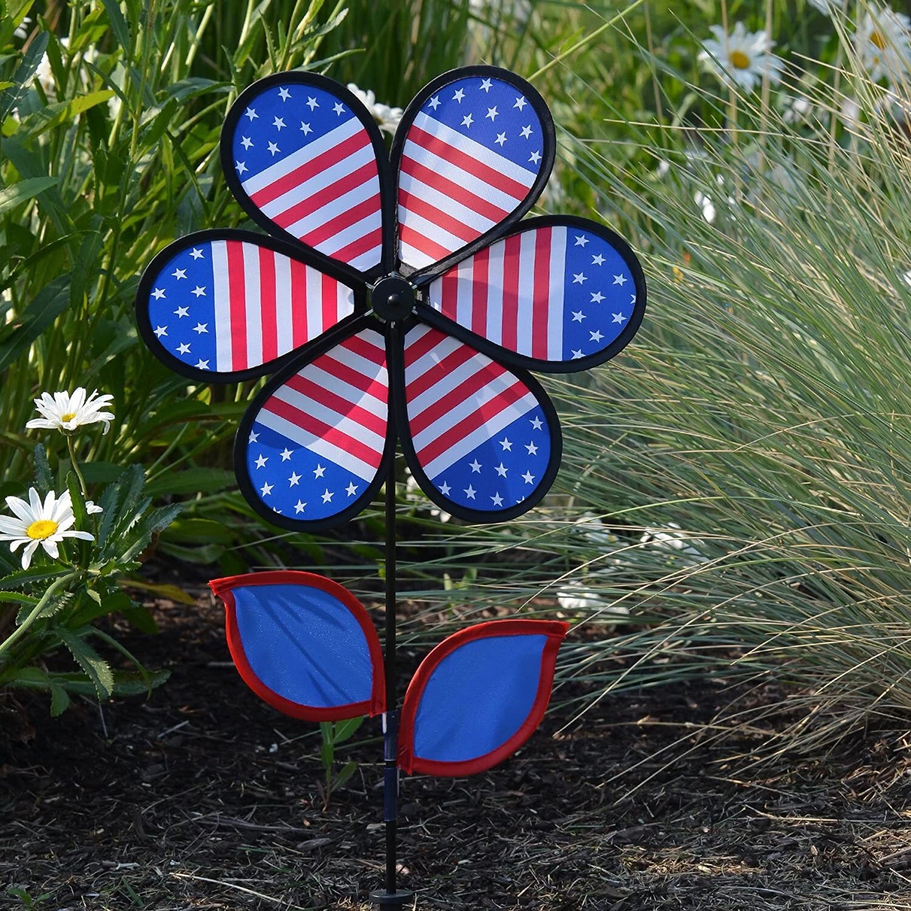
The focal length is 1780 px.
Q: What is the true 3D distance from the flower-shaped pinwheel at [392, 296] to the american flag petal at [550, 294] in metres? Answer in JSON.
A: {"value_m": 0.101}
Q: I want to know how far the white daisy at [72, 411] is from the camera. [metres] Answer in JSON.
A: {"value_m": 1.144}
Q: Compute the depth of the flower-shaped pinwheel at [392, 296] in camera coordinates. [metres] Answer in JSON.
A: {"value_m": 1.048}
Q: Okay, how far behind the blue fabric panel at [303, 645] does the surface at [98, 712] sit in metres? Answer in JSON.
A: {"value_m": 0.350}
